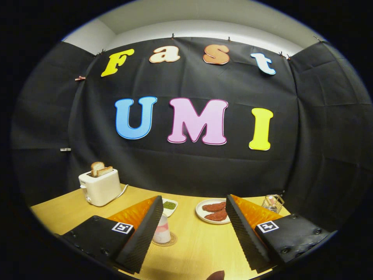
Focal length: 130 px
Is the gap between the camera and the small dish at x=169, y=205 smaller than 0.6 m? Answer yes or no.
yes
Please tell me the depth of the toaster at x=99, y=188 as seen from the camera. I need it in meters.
0.446 m
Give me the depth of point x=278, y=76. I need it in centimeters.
65.8 cm
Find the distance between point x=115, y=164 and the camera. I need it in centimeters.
79.0 cm
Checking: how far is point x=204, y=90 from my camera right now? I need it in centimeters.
71.7 cm
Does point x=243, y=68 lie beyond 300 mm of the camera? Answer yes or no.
yes
